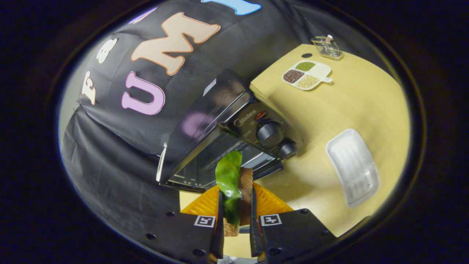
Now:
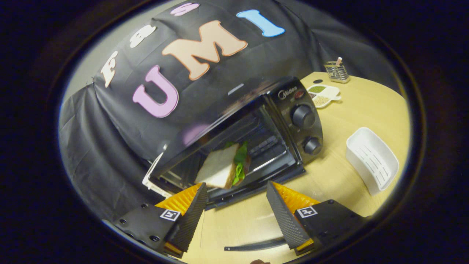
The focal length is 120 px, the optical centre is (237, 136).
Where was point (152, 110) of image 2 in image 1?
[143, 110]
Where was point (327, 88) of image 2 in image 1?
[317, 65]
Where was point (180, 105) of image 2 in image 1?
[169, 99]
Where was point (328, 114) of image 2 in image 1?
[316, 99]
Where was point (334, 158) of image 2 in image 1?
[316, 153]
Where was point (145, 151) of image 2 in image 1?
[151, 148]
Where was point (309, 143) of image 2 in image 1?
[283, 148]
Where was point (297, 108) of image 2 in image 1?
[261, 127]
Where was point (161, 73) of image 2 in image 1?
[138, 77]
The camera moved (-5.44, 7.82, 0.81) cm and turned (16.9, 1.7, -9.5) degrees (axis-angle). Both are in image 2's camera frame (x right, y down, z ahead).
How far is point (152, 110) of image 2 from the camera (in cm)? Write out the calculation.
In image 1: (143, 110)
Lens distortion: too large to triangulate
Depth ≈ 58.9 cm
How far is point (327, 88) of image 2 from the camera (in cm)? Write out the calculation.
In image 1: (317, 65)
Lens distortion: too large to triangulate
Depth ≈ 33.7 cm
